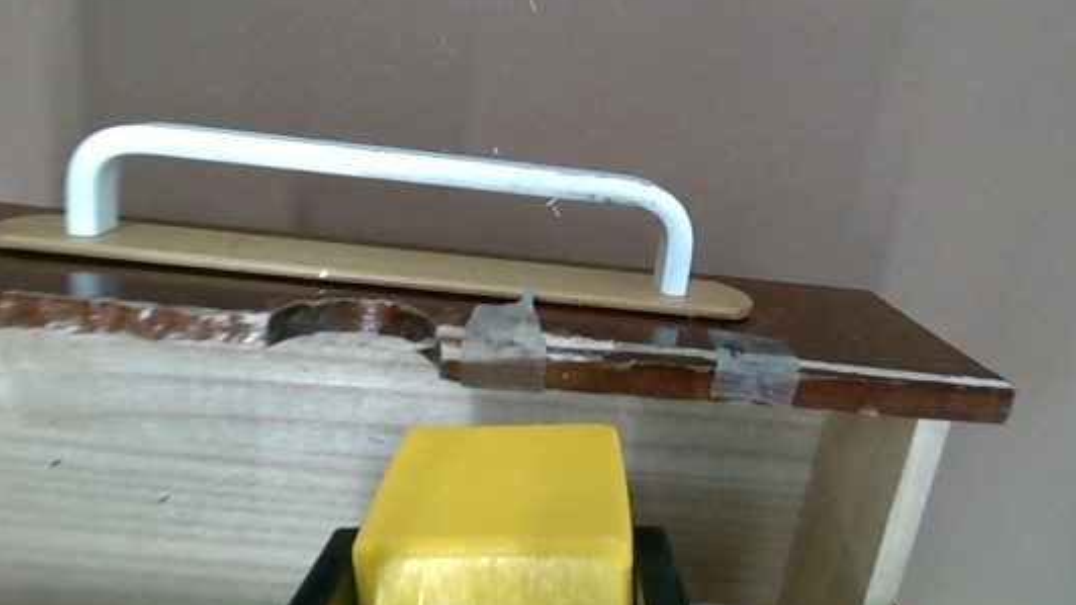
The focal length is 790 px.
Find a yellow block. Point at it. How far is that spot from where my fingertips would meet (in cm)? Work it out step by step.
Where the fingertips would meet: pixel (499, 563), depth ≈ 16.4 cm
Yellow block: pixel (490, 589), depth ≈ 12.8 cm
Forward = object depth - fingertip depth = 12.8 - 16.4 = -3.6 cm
Right of the fingertips ≈ 0.1 cm
Down from the fingertips ≈ -0.8 cm
Straight-line distance = sqrt(forward^2 + right^2 + down^2) = sqrt((-3.6)^2 + 0.1^2 + (-0.8)^2) = 3.7 cm
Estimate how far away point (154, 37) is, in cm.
32.6
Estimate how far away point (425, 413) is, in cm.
25.7
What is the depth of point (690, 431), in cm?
26.5
